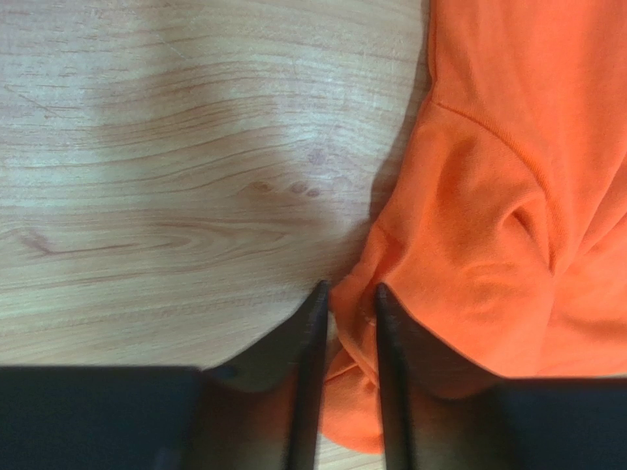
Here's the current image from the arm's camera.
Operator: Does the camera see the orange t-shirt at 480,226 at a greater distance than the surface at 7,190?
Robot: yes
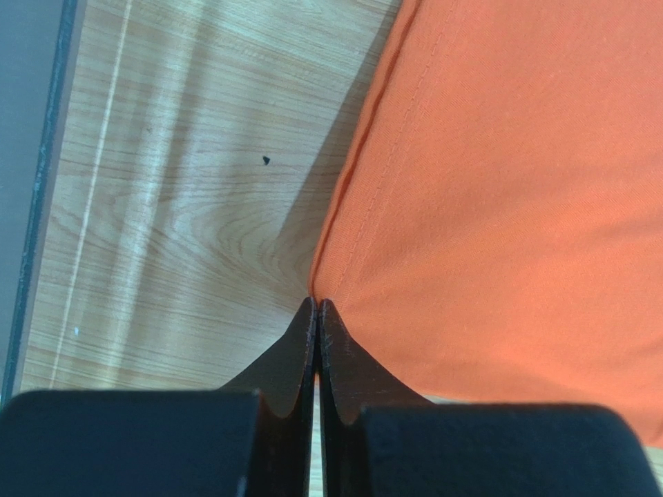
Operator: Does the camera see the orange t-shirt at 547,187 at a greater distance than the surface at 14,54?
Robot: yes
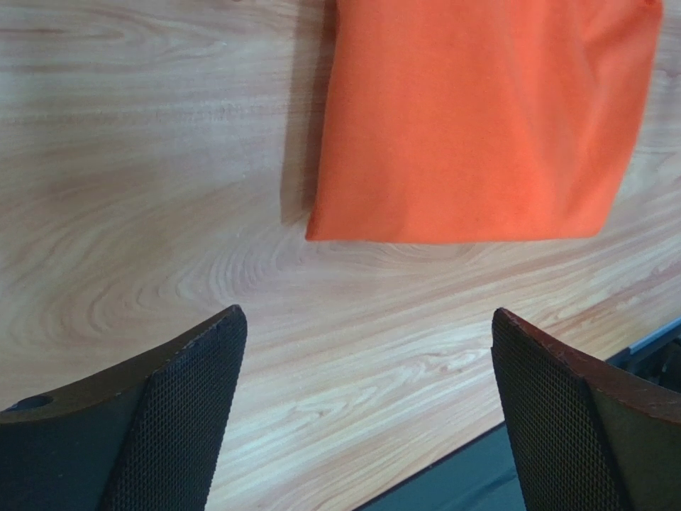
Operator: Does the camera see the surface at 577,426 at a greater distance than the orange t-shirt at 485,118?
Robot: no
